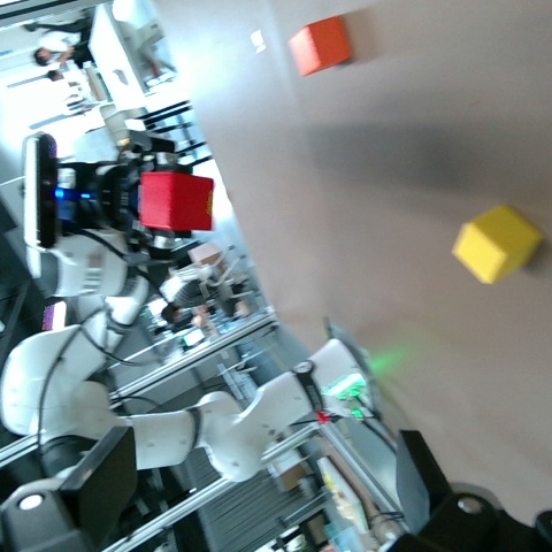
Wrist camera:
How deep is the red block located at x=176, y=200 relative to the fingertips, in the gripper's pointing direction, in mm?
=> about 227 millimeters
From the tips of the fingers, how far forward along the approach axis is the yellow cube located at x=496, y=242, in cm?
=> about 24.8 centimeters
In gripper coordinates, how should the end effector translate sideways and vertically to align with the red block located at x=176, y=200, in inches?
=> 3.6 inches to the left; 3.9 inches up
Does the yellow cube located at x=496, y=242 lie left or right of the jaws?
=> right
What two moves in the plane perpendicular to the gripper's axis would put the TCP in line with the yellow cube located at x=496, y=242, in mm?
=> 191 millimeters to the right; 64 millimeters up
